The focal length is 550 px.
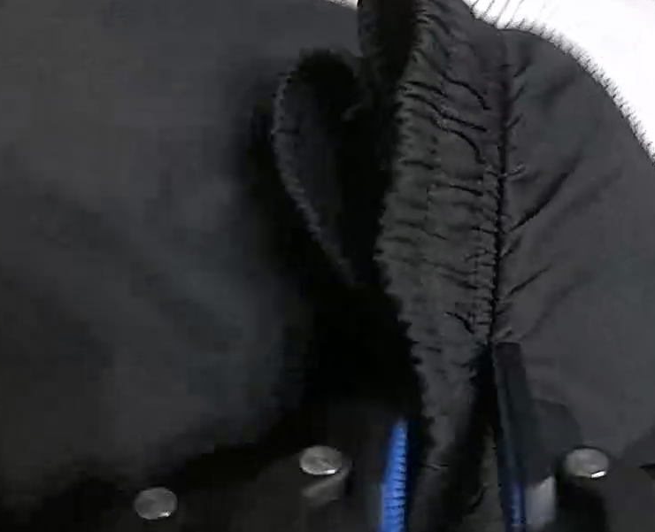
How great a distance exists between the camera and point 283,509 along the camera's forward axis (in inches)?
2.63

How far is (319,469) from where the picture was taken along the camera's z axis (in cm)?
7.4

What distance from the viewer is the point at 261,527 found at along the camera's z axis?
63 millimetres

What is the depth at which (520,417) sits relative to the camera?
0.276 feet

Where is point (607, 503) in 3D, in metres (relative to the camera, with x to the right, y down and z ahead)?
(0.036, 0.033, 0.062)

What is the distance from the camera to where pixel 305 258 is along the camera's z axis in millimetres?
132

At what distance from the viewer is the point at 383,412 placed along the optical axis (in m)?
0.09

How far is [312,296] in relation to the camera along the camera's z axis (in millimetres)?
129

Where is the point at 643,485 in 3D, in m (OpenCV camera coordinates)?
(0.043, 0.033, 0.063)

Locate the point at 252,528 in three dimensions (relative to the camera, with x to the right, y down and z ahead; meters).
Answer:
(-0.011, 0.033, 0.063)

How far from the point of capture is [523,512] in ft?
0.22

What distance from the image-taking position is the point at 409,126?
112mm
